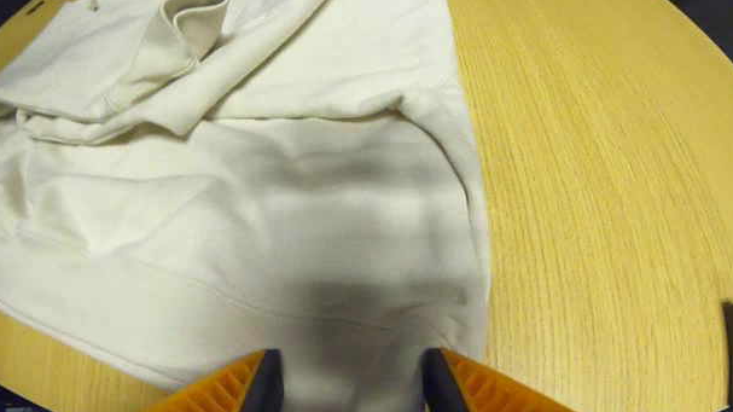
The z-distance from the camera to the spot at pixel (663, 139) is 0.20 m.
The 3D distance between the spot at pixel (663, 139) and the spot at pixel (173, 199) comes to 0.30 m.
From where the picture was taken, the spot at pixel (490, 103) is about 0.22 m away.
